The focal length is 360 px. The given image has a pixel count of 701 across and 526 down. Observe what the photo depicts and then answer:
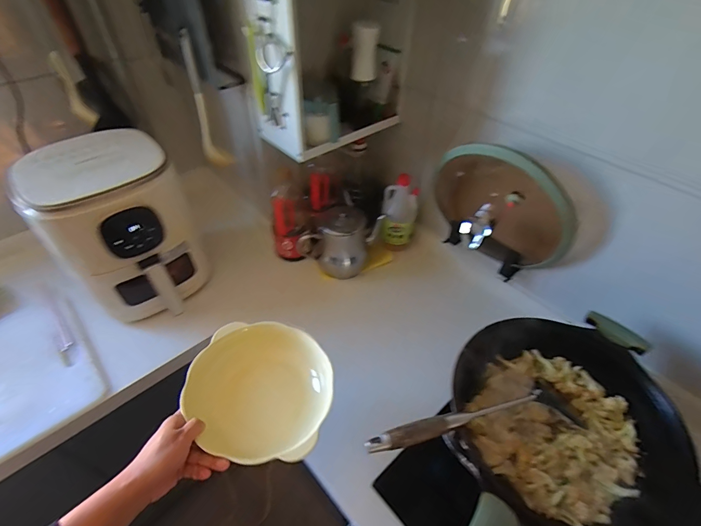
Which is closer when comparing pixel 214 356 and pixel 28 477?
pixel 214 356

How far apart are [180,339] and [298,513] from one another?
844 millimetres

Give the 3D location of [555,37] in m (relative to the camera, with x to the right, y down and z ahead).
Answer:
(0.401, -0.442, 0.705)

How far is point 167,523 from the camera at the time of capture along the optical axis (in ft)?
3.868

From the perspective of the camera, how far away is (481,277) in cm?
86.6

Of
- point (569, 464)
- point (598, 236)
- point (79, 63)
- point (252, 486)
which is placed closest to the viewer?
point (569, 464)

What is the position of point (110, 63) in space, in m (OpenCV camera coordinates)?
(-0.552, -0.460, 0.829)

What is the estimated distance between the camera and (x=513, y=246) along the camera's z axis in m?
0.840

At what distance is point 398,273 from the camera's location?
2.999ft

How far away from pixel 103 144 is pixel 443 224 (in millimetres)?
782

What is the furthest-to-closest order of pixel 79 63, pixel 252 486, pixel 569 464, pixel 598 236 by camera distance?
pixel 252 486, pixel 79 63, pixel 598 236, pixel 569 464

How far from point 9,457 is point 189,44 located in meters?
0.814

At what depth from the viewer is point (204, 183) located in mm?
1166

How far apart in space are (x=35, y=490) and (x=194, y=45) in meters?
0.916

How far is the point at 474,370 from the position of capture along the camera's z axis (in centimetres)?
60.8

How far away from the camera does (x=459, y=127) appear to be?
82.6cm

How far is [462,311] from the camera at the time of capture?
869mm

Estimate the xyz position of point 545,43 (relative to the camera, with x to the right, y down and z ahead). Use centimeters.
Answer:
(38.6, -43.4, 71.4)

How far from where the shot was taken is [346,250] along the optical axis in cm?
87.1

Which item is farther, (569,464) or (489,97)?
(489,97)

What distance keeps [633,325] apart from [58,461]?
119.7 cm

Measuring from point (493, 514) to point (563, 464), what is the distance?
178mm

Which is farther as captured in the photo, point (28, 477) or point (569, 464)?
point (28, 477)
